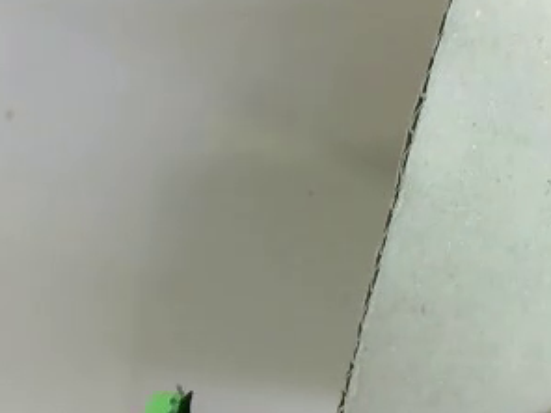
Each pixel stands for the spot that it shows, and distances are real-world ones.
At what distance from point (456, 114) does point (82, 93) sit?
0.570 ft

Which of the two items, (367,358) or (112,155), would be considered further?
(112,155)

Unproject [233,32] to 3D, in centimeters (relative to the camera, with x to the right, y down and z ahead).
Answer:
(-1.6, -6.6, 25.2)

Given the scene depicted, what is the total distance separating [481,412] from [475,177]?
0.158 feet

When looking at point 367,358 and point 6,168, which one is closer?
point 367,358

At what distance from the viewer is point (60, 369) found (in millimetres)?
268

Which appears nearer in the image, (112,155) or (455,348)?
(455,348)

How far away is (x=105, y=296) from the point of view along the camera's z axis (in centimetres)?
26.4

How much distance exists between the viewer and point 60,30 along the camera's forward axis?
0.248 meters

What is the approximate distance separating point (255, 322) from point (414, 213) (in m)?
0.158

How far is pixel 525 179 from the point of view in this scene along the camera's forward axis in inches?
4.85

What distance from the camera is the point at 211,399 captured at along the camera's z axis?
0.272 m

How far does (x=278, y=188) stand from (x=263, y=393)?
0.085m

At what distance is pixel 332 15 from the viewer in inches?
9.92

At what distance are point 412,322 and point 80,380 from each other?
188 mm

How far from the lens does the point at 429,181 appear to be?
0.120m

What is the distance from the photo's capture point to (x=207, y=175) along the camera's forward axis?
0.259 m

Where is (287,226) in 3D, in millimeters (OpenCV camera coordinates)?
(5, 8, 263)

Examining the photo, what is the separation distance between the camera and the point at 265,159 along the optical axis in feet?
0.850

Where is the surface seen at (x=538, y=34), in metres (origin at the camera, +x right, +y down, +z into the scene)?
(0.049, -0.033, 0.119)

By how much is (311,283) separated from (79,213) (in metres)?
0.096
